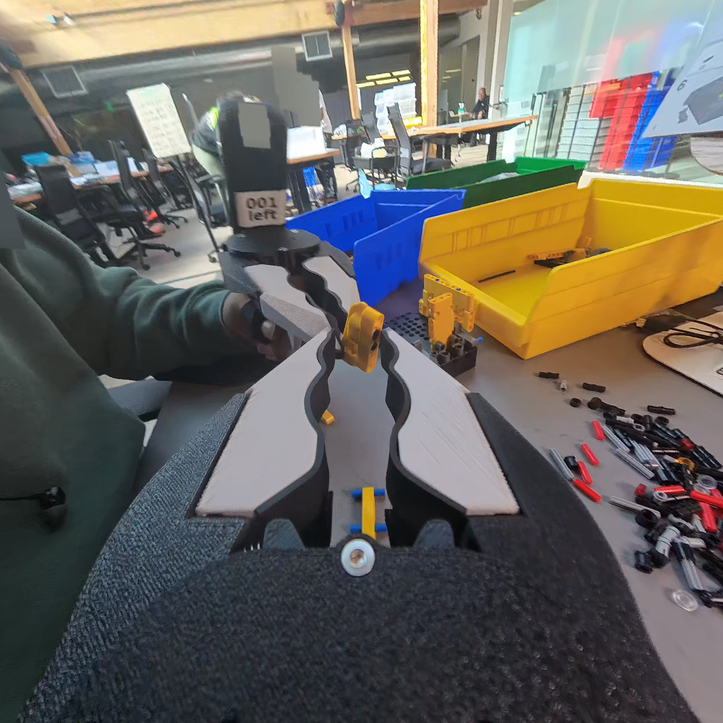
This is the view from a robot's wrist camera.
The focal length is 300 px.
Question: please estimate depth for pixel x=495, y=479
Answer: 2.7 in

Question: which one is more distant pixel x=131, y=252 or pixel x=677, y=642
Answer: pixel x=131, y=252

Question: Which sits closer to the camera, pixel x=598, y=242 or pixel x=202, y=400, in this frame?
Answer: pixel x=202, y=400

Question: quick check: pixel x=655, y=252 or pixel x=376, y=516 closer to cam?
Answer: pixel x=376, y=516

